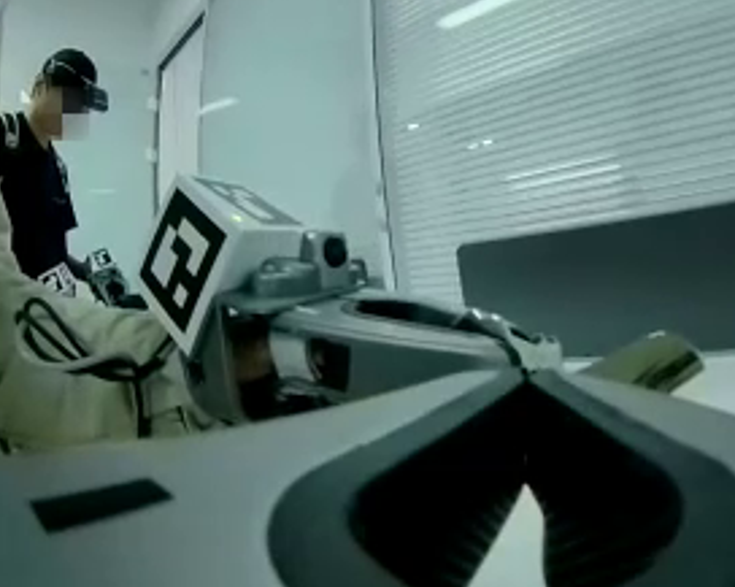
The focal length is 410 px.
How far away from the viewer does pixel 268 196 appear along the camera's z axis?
4.582 feet

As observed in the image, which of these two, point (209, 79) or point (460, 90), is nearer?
point (460, 90)

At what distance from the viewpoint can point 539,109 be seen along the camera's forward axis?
672mm

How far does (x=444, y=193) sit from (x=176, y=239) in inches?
28.90

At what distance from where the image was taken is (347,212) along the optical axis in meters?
1.122

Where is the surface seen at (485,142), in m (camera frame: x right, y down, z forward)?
(0.228, -0.304, 0.772)

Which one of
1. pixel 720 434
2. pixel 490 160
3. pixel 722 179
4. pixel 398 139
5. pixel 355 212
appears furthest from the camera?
pixel 355 212

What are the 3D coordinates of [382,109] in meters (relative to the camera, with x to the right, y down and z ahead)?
(0.017, -0.447, 0.967)

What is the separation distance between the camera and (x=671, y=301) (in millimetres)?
549

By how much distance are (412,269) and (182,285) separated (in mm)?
801

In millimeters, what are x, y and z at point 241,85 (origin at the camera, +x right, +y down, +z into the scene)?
(-519, -739, 1481)

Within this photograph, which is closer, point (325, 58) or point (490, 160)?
point (490, 160)

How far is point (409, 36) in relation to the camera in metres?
0.868

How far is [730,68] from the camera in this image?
0.405m

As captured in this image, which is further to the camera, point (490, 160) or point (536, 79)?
point (490, 160)

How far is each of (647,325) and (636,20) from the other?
55.7 centimetres

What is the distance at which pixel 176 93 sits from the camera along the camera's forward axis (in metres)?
2.093

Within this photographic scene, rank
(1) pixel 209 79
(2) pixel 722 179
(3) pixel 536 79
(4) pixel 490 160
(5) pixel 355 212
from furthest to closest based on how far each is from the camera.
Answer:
1. (1) pixel 209 79
2. (5) pixel 355 212
3. (4) pixel 490 160
4. (3) pixel 536 79
5. (2) pixel 722 179

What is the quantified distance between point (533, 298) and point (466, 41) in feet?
1.870

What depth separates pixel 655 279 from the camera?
561mm

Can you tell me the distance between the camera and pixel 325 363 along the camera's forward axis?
0.632 feet

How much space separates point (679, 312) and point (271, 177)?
4.059ft

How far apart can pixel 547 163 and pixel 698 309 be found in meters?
0.383
